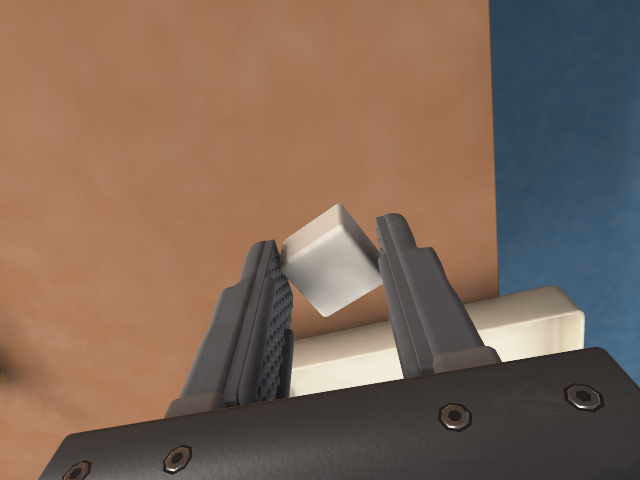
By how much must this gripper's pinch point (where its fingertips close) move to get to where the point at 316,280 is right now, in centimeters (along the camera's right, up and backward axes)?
(-0.6, -0.8, 1.0)

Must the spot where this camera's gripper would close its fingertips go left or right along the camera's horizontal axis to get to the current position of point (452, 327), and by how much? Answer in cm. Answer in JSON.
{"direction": "right", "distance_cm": 2.4}

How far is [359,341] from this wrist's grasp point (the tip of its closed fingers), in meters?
0.216

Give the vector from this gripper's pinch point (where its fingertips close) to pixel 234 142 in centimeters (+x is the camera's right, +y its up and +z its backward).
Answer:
(-6.9, 8.0, -13.7)

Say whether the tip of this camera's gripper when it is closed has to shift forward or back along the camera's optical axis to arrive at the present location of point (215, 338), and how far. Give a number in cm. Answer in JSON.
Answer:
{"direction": "back", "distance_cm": 5.2}

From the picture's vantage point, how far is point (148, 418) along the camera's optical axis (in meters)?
0.436

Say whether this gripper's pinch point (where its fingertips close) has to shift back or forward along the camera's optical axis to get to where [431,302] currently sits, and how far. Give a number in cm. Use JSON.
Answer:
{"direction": "back", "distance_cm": 6.0}

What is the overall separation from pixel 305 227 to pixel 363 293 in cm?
3.4

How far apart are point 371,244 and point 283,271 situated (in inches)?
1.49

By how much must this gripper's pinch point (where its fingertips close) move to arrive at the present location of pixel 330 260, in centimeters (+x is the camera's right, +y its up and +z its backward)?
(-0.1, 0.0, 1.4)

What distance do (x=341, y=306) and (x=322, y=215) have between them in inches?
1.42

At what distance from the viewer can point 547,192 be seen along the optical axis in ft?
4.021

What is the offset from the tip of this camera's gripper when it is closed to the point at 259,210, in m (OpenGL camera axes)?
(-0.054, 0.031, -0.163)

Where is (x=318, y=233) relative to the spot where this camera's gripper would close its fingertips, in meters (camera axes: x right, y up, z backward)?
(-0.005, 0.010, 0.013)

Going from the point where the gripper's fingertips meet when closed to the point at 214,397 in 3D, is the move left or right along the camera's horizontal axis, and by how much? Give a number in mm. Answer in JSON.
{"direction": "left", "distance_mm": 27}

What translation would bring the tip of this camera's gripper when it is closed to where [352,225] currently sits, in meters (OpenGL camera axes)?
(0.007, 0.013, 0.009)

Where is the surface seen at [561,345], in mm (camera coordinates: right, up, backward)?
(228, -100, -366)

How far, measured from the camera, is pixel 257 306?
11.1 centimetres

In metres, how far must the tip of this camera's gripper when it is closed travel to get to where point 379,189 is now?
0.166

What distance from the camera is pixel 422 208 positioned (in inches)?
12.37
